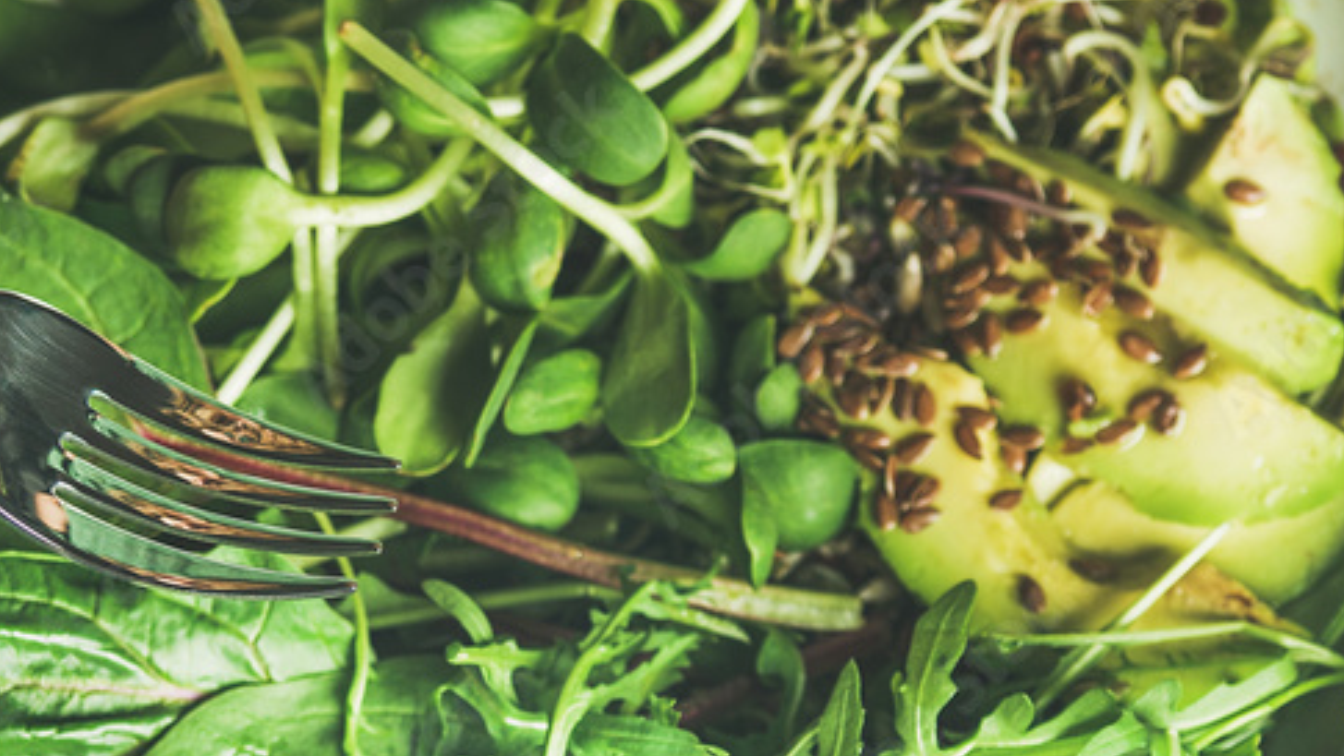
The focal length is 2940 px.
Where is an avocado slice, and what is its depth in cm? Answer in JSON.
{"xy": [1018, 530], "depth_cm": 31.5}
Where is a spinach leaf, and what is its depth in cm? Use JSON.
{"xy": [12, 682], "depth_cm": 30.5}
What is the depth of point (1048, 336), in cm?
31.8
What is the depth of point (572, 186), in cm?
30.9
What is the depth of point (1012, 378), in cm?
32.1
